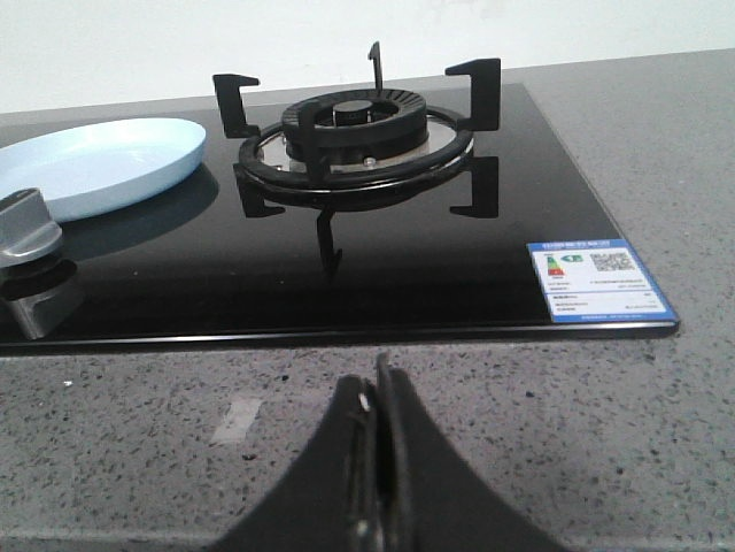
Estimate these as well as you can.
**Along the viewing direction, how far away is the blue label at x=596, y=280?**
247 millimetres

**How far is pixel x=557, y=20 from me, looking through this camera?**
637 millimetres

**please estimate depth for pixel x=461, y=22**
646 millimetres

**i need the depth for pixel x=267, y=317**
251 millimetres

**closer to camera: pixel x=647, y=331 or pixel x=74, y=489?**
pixel x=74, y=489

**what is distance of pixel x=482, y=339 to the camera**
228 millimetres

